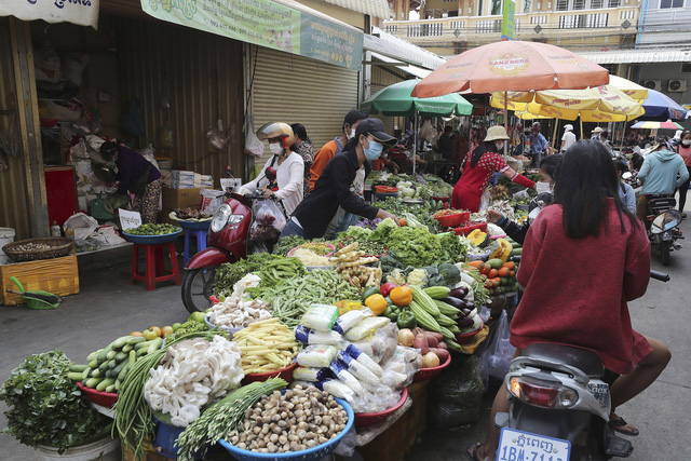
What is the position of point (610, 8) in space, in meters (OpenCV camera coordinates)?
(15.33, -12.86, 29.59)

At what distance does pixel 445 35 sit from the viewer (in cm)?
3128

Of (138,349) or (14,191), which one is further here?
(14,191)

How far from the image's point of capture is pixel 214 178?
9.34 meters

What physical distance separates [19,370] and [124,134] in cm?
812

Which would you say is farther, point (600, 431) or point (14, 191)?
point (14, 191)

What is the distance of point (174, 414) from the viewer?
90.1 inches

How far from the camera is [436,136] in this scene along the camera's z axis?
1689 cm

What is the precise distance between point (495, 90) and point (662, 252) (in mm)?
5076

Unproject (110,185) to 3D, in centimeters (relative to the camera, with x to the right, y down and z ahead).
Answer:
(-369, -71, 804)

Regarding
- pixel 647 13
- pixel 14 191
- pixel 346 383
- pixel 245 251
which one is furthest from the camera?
pixel 647 13

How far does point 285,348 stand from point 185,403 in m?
0.70

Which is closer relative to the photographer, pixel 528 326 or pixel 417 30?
pixel 528 326

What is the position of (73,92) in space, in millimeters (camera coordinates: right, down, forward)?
(-4801, -2444, 9047)

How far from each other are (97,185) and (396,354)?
657 centimetres

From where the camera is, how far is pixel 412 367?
119 inches

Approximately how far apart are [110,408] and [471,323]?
97.5 inches

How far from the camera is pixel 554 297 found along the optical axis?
264 centimetres

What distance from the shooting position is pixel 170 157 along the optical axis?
372 inches

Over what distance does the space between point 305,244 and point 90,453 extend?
8.42 ft

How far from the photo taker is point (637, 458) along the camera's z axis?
3525 mm

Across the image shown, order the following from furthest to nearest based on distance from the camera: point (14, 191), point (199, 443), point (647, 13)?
point (647, 13)
point (14, 191)
point (199, 443)

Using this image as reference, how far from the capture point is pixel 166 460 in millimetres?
2551
